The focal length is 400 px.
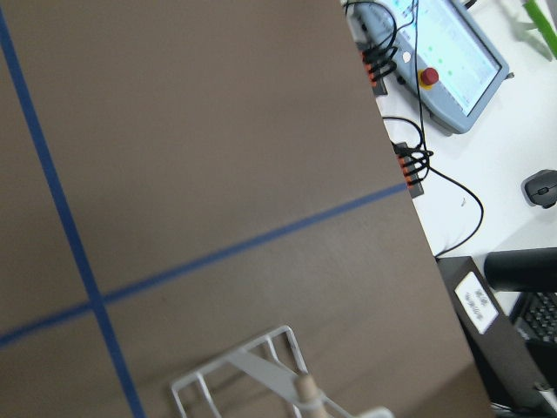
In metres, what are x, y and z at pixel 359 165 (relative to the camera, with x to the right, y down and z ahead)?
(0.103, -0.054, 0.516)

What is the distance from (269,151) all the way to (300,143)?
0.145 feet

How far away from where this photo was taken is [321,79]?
1.685 ft

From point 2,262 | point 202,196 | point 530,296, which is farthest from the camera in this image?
point 530,296

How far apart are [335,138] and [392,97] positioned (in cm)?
23.1

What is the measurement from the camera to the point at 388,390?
479 mm

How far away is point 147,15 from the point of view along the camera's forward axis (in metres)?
0.433

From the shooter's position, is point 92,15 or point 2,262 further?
point 92,15

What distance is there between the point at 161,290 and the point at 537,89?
89.1 cm

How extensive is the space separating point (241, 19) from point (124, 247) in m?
0.297

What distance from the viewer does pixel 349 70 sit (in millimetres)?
534

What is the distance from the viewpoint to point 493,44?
78.3cm

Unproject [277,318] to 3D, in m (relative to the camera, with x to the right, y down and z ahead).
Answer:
(-0.003, 0.120, 0.437)

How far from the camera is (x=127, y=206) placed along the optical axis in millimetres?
394

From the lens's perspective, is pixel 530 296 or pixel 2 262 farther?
pixel 530 296

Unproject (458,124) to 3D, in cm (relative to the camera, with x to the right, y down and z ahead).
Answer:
(31.2, -14.6, 70.2)

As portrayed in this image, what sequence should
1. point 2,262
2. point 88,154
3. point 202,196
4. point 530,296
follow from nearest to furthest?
1. point 2,262
2. point 88,154
3. point 202,196
4. point 530,296

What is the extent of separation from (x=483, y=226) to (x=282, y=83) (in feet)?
1.571

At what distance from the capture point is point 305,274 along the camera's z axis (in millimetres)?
459

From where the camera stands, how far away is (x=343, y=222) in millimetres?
492

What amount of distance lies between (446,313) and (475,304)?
4.02 inches

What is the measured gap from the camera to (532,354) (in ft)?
1.767

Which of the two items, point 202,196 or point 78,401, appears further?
point 202,196
